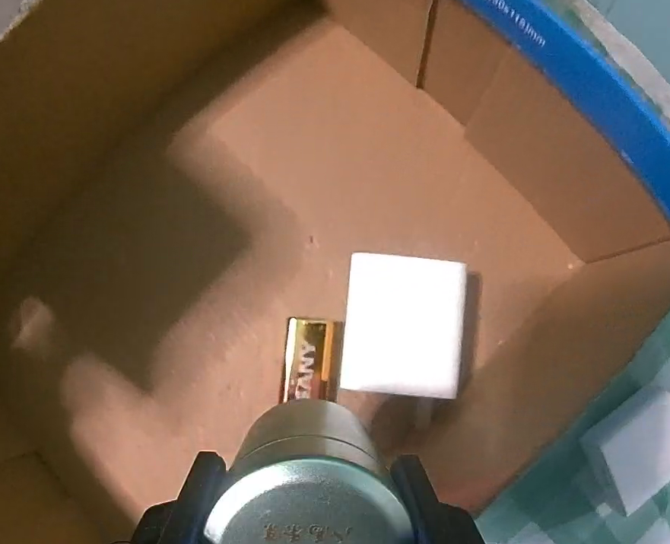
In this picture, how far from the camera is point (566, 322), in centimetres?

Somewhere near 17.4 centimetres.

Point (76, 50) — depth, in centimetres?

Its depth is about 16.7 centimetres.

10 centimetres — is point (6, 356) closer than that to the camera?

no

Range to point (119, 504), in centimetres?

Roughly 21.4 centimetres.

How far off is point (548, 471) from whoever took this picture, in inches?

The camera is 8.2 inches from point (548, 471).

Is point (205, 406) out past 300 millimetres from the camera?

no

